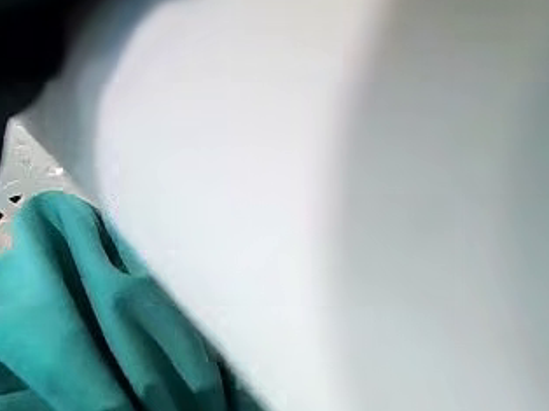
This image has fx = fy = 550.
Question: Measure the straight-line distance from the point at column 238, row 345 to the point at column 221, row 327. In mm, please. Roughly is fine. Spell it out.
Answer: Three millimetres.

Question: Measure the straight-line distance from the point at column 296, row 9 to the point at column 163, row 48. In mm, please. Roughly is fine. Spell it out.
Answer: Sixteen millimetres.

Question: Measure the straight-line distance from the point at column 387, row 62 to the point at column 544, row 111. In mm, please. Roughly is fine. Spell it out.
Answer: Sixteen millimetres.

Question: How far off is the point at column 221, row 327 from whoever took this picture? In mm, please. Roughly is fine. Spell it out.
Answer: Sixty-one millimetres.

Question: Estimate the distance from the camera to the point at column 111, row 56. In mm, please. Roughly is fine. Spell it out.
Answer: Sixty-six millimetres.

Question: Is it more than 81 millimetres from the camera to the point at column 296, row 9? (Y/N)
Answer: N.

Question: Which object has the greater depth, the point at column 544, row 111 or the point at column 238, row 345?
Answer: The point at column 238, row 345.

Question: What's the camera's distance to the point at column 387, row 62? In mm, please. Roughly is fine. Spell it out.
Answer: Fifty-one millimetres.

